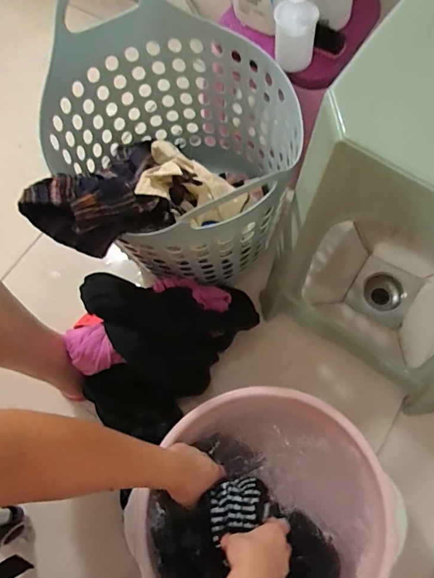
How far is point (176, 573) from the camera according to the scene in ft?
1.812

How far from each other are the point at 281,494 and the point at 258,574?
0.660 ft

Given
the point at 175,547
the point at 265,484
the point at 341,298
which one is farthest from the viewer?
the point at 341,298

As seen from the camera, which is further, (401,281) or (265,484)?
(401,281)

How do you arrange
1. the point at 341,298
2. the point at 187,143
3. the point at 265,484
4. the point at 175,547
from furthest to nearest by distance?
1. the point at 187,143
2. the point at 341,298
3. the point at 265,484
4. the point at 175,547

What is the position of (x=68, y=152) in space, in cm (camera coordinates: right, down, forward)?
(-23.9, -21.8, 74.1)

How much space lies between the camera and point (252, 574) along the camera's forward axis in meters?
0.433

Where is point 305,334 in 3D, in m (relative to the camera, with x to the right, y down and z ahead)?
(0.177, 0.095, 0.799)

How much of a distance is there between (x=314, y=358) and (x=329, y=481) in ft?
0.793

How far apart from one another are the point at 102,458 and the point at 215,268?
38.0cm

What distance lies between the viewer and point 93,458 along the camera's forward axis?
1.336ft

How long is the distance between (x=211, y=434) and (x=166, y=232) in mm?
342

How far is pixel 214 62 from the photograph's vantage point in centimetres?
77.6

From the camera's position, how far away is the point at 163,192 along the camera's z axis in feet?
1.903

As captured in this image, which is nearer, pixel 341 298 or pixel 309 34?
pixel 309 34

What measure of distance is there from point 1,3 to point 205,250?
4.039 feet

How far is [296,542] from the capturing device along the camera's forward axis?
1.876ft

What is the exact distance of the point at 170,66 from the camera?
0.797m

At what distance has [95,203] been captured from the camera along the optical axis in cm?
50.9

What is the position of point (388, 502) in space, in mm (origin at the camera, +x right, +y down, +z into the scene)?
(245, 306, 554)

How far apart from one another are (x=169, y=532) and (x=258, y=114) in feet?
2.343

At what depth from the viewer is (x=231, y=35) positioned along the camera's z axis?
70.7cm
